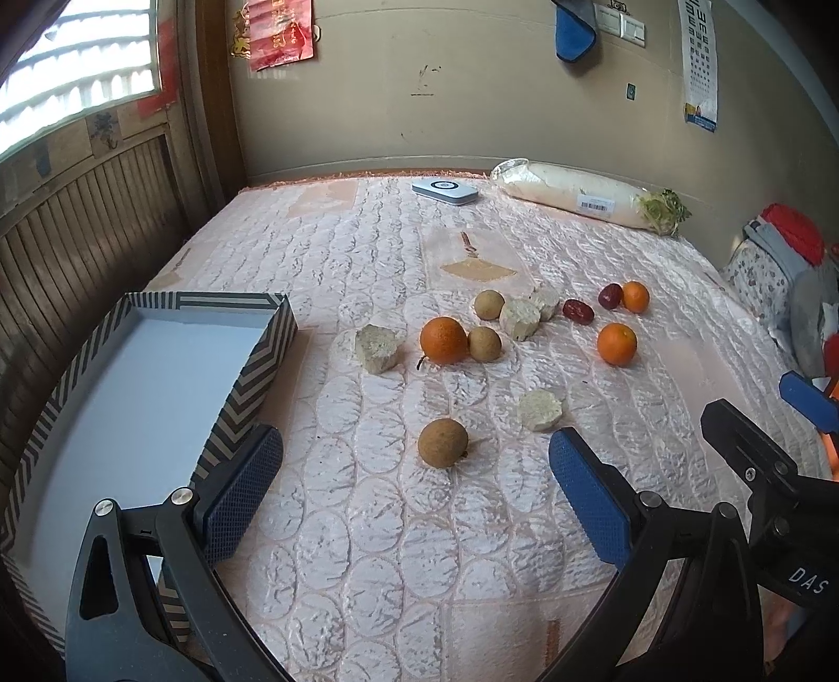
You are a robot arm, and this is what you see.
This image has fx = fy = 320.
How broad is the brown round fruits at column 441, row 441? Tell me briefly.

Maybe 28mm.

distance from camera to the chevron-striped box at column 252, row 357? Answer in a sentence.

Its depth is about 180mm.

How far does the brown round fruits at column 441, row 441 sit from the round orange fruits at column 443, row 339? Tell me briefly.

roughly 73mm

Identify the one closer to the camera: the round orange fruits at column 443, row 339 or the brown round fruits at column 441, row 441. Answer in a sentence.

The nearer one is the brown round fruits.

